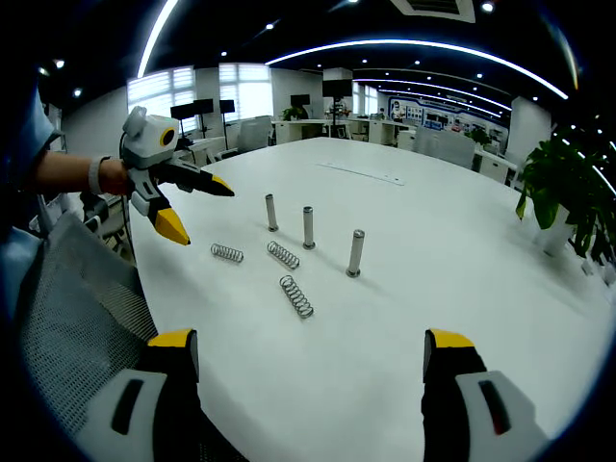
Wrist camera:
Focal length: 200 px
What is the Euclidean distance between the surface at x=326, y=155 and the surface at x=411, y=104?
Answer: 285.6 inches
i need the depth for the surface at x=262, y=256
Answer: 10.7 inches
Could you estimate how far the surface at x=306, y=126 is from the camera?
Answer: 147.6 inches
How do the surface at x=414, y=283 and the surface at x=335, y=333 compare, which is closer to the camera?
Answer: The surface at x=335, y=333
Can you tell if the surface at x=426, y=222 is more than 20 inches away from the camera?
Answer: No
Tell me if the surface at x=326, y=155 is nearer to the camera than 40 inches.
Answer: Yes
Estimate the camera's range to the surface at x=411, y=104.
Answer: 212.0 inches
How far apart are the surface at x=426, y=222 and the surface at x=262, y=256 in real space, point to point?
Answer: 11.6 inches
